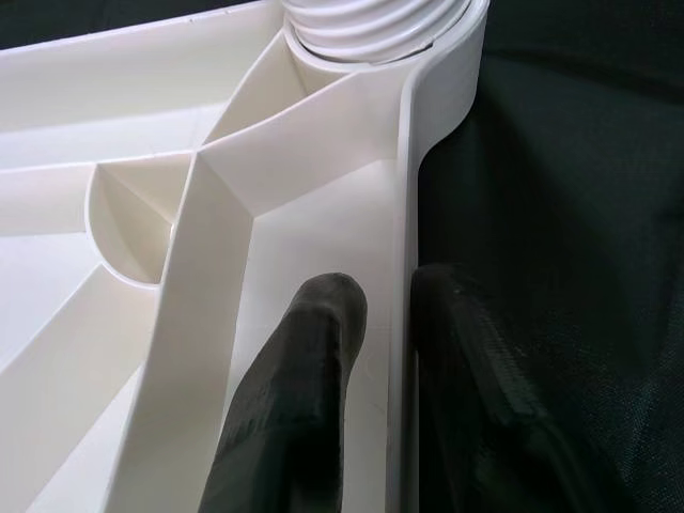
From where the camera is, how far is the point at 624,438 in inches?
3.24

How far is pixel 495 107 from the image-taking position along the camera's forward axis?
0.126 meters

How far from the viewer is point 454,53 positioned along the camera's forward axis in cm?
10.0

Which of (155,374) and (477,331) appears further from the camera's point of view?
(155,374)

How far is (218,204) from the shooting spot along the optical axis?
0.463 ft

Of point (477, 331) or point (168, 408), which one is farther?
point (168, 408)

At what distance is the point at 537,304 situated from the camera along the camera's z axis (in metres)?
0.094

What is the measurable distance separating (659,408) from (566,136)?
6.9cm

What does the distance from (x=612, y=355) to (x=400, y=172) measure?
0.203 ft

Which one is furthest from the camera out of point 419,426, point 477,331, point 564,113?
point 564,113

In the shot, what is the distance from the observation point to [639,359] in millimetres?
88

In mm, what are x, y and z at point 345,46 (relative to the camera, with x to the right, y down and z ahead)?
(0, -50, 103)

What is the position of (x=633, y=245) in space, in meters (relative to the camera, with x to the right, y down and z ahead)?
(0.066, -0.002, 0.100)

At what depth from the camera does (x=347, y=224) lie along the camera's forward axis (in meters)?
0.119

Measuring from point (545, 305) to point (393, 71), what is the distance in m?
0.063

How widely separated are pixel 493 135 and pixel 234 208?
0.263 feet

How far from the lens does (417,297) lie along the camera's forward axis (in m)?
0.091

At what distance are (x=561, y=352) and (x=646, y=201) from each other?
0.045 metres

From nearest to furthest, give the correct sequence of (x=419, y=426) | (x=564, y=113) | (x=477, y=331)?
(x=477, y=331) < (x=419, y=426) < (x=564, y=113)

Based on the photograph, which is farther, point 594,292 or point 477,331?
point 594,292

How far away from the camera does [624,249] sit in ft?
0.327

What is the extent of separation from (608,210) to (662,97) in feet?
0.114

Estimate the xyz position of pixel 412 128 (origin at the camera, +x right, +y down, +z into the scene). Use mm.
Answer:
(15, -29, 99)
